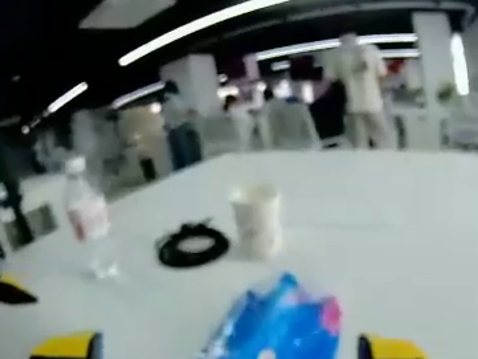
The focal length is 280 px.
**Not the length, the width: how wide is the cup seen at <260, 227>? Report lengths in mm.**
55 millimetres

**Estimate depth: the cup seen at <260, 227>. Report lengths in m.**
0.343 metres

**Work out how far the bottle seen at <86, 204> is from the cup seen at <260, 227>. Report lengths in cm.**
23.1 centimetres

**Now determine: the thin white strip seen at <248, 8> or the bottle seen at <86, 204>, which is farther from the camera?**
the thin white strip

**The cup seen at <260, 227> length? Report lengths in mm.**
99 millimetres

